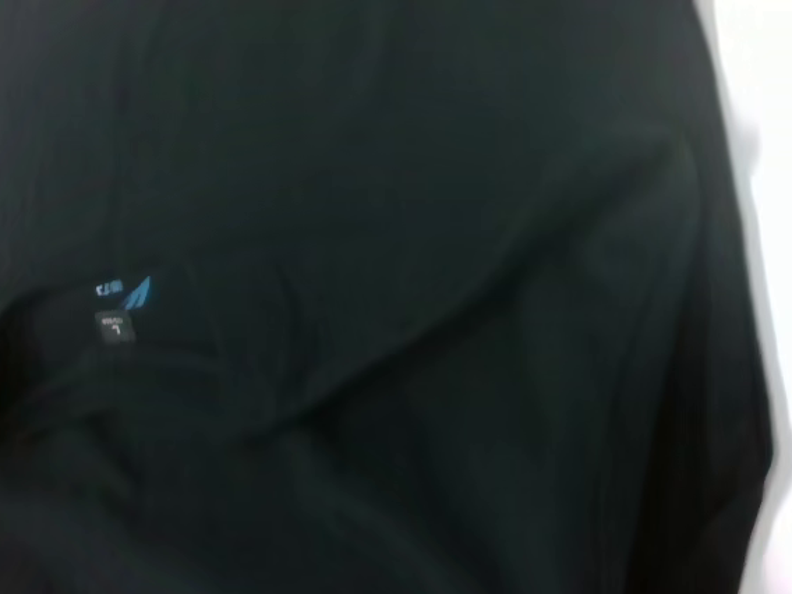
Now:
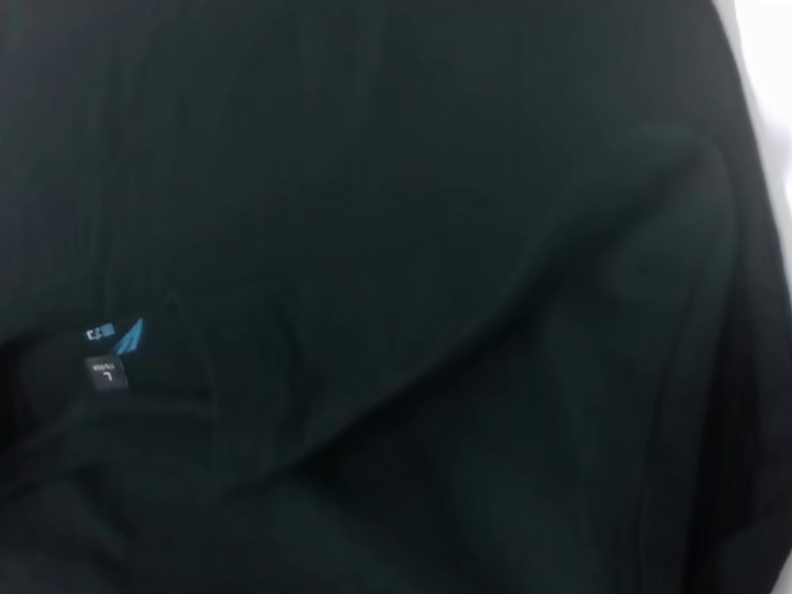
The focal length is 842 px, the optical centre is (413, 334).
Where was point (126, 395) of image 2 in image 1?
[133, 348]
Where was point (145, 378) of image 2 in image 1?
[153, 334]
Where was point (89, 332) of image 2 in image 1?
[99, 288]
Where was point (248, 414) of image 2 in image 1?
[251, 371]
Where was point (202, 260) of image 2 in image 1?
[210, 224]
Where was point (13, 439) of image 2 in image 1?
[23, 387]
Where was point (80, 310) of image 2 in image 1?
[90, 267]
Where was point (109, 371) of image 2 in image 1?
[117, 325]
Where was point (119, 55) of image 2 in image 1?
[131, 22]
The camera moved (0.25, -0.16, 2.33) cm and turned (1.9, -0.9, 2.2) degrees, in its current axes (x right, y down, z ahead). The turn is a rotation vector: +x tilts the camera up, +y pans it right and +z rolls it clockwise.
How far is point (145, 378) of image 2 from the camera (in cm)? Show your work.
In image 1: (153, 334)
Lens distortion: small
With the camera's turn undone = (153, 334) rotated by (-1.9, 0.9, -2.2) degrees = (168, 372)
Parallax in x = 168 - 145 = 23 px
Pixels from centre = 168 - 413 = -245 px
Depth = (focal length · move right - pixels from centre · move ahead) / parallax = (842 · 0.25 - (-245) · 2.33) / 23 = (210.5 - (-570.85)) / 23 = 781.35 / 23 = 34.0 cm
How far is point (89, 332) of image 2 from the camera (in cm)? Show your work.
In image 1: (99, 288)
Lens distortion: small
With the camera's turn undone = (99, 288) rotated by (-1.9, 0.9, -2.2) degrees = (113, 328)
Parallax in x = 113 - 89 = 24 px
Pixels from centre = 113 - 413 = -300 px
Depth = (focal length · move right - pixels from centre · move ahead) / parallax = (842 · 0.25 - (-300) · 2.33) / 24 = (210.5 - (-699)) / 24 = 909.5 / 24 = 37.9 cm
